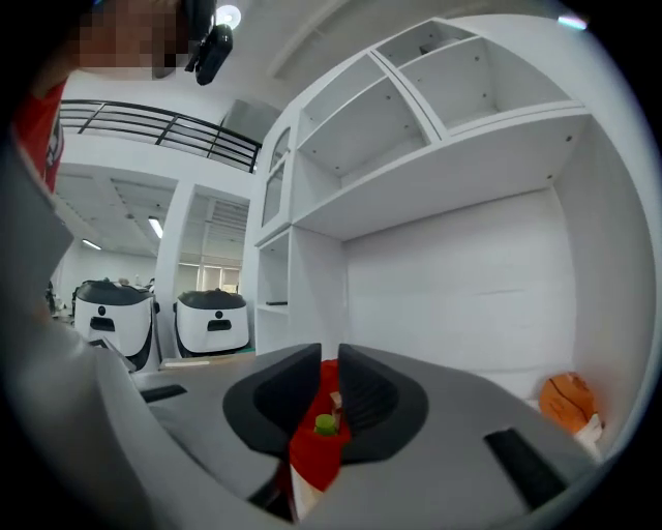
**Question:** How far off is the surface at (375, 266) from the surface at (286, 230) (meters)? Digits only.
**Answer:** 0.299

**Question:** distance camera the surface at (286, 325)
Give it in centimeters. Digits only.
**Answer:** 61.5

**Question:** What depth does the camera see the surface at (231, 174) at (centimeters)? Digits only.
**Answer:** 171.8

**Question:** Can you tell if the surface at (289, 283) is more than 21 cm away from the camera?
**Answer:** Yes

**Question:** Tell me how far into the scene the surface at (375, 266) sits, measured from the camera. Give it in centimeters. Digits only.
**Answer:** 48.1

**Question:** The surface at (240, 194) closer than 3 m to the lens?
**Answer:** Yes

